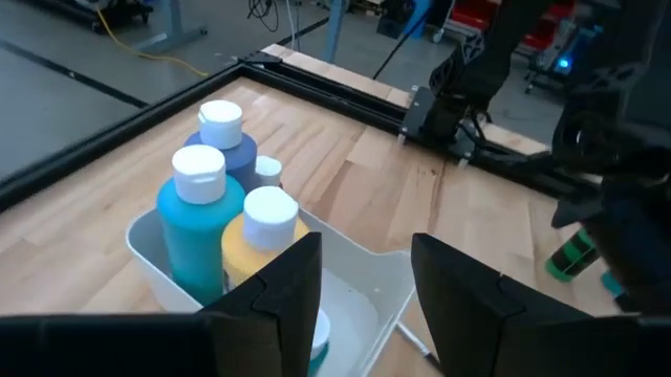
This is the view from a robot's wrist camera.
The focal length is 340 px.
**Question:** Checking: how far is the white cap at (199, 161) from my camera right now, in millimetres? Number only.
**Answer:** 181

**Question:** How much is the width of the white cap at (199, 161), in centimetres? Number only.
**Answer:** 2.6

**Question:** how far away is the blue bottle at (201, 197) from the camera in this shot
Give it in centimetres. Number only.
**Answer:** 18.5

